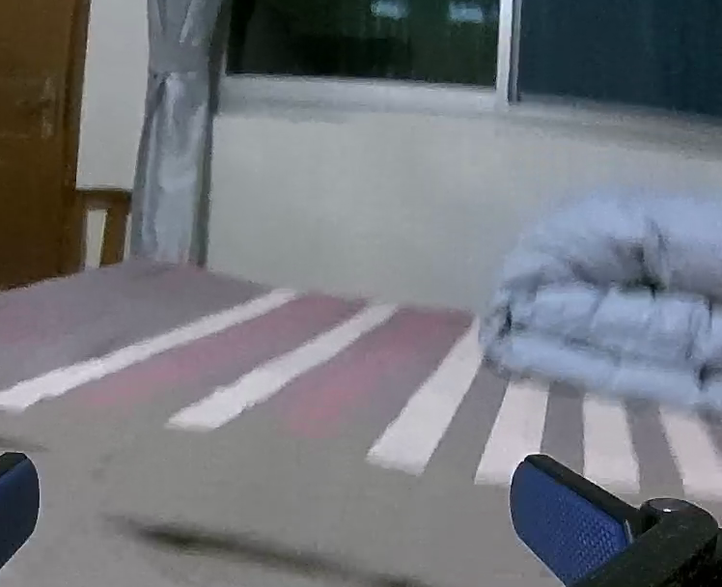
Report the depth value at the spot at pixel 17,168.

1.99 meters

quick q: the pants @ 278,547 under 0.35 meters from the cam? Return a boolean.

false

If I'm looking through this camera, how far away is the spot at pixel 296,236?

1.90 meters

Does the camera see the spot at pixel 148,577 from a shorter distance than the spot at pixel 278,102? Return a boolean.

true

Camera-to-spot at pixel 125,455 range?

0.63 meters

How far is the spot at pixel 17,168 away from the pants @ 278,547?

1.88 meters

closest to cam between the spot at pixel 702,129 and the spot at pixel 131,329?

the spot at pixel 131,329

